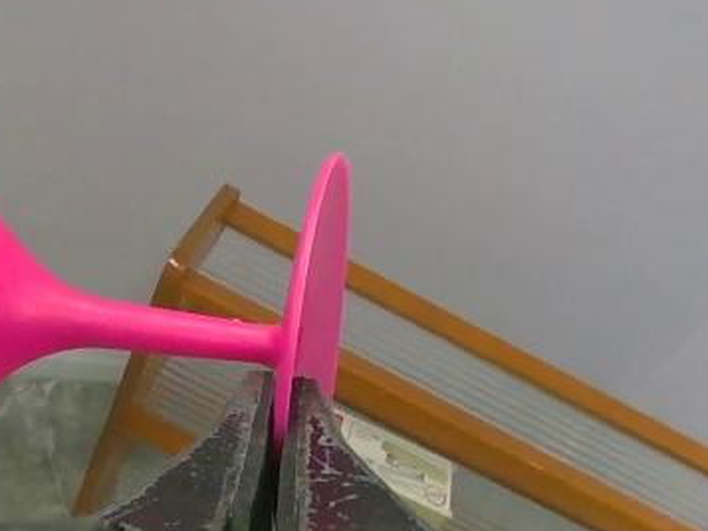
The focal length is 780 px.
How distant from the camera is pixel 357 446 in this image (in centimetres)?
55.0

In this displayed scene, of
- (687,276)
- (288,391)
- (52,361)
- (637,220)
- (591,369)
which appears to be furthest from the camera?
(591,369)

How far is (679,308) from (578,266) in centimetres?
17.9

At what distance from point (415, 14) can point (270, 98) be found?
0.12 meters

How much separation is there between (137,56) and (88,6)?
4.8cm

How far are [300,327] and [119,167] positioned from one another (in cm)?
51.5

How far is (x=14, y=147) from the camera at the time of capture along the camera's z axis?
1.886ft

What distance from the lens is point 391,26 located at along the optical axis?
593 millimetres

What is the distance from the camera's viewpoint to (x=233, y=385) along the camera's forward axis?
0.61 metres

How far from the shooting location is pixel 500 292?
0.83 metres

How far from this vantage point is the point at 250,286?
1.572 feet

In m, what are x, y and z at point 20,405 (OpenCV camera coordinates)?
(-0.297, 0.125, 0.673)

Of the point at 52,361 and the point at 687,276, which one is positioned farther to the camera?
the point at 687,276

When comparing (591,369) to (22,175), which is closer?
(22,175)

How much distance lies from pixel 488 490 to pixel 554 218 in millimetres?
288

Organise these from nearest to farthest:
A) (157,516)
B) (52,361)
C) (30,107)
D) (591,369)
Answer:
(157,516)
(30,107)
(52,361)
(591,369)

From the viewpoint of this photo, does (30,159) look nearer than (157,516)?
No

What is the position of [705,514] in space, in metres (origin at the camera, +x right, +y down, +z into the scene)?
(0.229, 0.162, 0.506)

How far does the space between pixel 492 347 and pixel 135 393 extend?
241 millimetres

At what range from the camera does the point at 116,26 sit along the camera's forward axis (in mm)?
535

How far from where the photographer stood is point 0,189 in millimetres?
595

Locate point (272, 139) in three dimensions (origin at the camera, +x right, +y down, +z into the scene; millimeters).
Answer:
(-66, -102, 633)

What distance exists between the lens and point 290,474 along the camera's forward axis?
0.312ft
